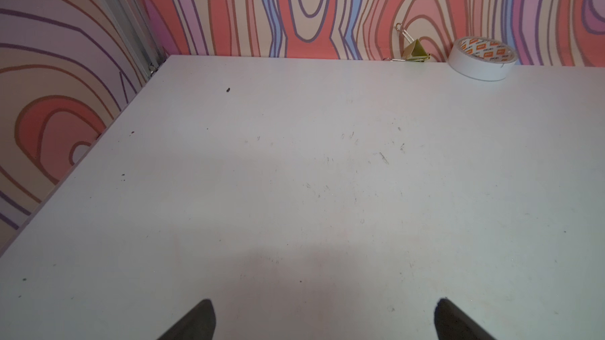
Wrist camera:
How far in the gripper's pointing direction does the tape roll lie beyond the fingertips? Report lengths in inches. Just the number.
11.7
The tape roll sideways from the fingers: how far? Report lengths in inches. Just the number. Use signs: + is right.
9.4
